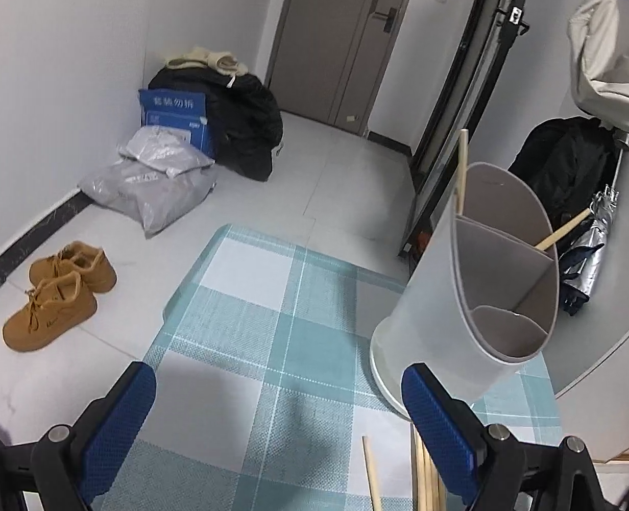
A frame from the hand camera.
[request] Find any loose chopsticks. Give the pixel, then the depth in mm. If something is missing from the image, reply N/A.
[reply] (428, 495), 167 mm
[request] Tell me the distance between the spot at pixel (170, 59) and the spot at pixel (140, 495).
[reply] 1332 mm.
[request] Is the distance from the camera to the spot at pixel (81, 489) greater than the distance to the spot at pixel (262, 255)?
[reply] Nope.
